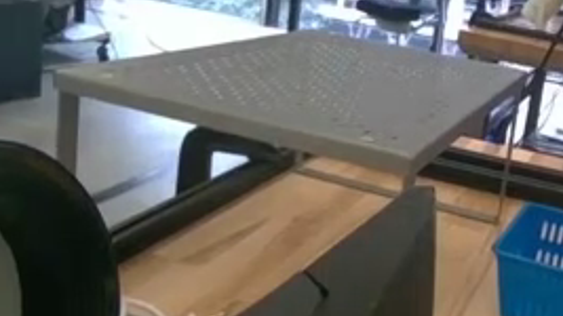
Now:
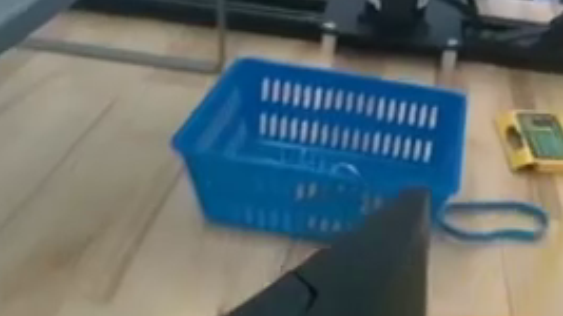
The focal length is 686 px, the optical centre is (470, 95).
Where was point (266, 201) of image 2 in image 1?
[555, 305]
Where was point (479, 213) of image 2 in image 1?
out of view
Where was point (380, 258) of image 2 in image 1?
on the gripper
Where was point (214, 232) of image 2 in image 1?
out of view
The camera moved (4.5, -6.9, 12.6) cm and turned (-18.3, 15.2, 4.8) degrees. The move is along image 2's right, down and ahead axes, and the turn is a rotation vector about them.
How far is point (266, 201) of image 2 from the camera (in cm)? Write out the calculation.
Same point in image 1: (555, 305)
Lens distortion: small
Corrected for the turn = (555, 305) rotated by (18.3, -15.2, -4.8) degrees = (378, 79)
Disparity in y = 79 - 201 = -122 px
Pixels from centre = 79 - 95 = -16 px
Depth = (focal length × move down - pixels from centre × move ahead) / disparity = (686 × (-6.9) - (-16) × 12.6) / (-122) = (-4733.4 - (-201.6)) / (-122) = -4531.8 / (-122) = 37.1 cm
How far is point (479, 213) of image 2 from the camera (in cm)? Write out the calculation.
Same point in image 1: out of view, so can't triangulate
Estimated depth ≈ 43.8 cm
